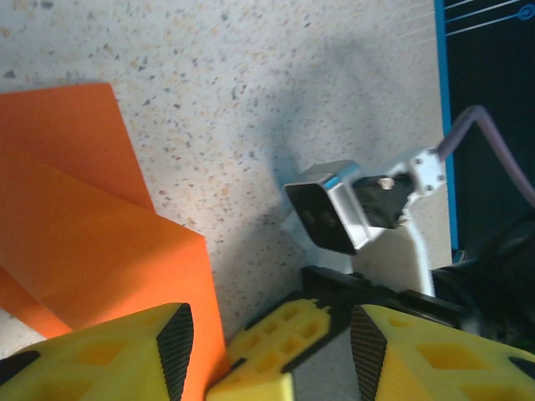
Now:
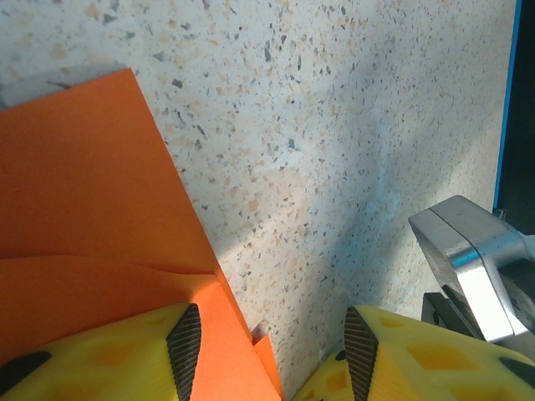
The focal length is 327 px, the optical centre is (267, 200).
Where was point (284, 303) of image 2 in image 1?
[250, 274]
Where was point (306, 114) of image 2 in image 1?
[262, 136]
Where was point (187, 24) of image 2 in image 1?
[184, 74]
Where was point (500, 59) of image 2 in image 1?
[432, 118]
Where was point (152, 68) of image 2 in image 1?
[163, 96]
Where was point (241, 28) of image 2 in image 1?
[216, 78]
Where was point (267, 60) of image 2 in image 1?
[234, 99]
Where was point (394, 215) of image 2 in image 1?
hidden
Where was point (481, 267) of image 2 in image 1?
[380, 227]
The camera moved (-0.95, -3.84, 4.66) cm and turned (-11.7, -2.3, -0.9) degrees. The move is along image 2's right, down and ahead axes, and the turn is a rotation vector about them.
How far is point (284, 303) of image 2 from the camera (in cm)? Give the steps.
In image 1: (250, 274)
Lens distortion: small
Corrected for the turn = (250, 274) rotated by (11.7, 2.3, 0.9) degrees = (263, 206)
Parallax in y = 206 − 303 = -97 px
Pixels from centre = 206 − 200 = 6 px
Depth = (focal length × move down − pixels from centre × move ahead) ÷ parallax = (327 × (-3.84) − 6 × 4.66) ÷ (-97) = (-1255.68 − 27.96) ÷ (-97) = -1283.64 ÷ (-97) = 13.2 cm
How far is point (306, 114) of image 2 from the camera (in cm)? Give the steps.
In image 1: (262, 136)
Lens distortion: small
Corrected for the turn = (262, 136) rotated by (11.7, 2.3, 0.9) degrees = (277, 63)
Parallax in y = 63 − 114 = -51 px
Pixels from centre = 63 − 200 = -137 px
Depth = (focal length × move down − pixels from centre × move ahead) ÷ parallax = (327 × (-3.84) − (-137) × 4.66) ÷ (-51) = (-1255.68 − (-638.42)) ÷ (-51) = -617.26 ÷ (-51) = 12.1 cm
